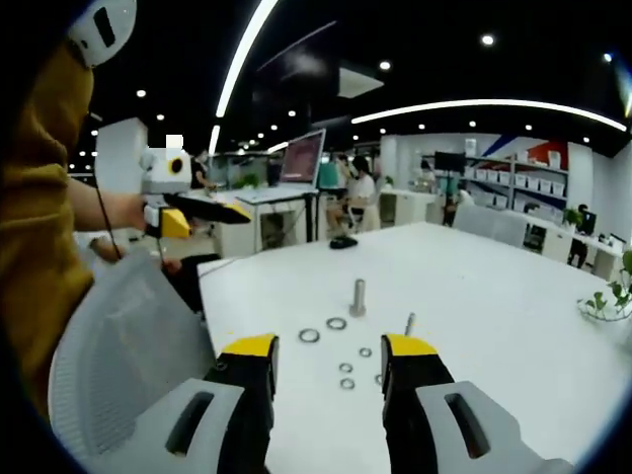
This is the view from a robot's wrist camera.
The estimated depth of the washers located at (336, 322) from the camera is 36 centimeters.
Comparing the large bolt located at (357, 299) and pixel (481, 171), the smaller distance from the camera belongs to the large bolt located at (357, 299).
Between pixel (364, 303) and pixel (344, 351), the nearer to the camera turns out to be pixel (344, 351).
